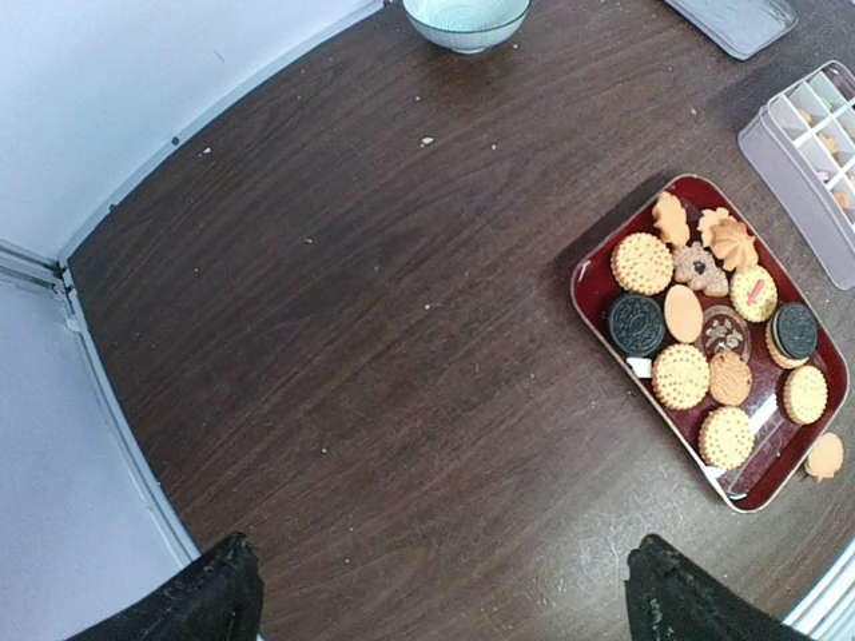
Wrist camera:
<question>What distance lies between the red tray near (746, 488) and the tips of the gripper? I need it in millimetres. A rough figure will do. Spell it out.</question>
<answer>three hundred fourteen millimetres</answer>
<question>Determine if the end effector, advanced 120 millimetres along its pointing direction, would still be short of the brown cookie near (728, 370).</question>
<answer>yes</answer>
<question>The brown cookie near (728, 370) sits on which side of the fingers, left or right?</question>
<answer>right</answer>
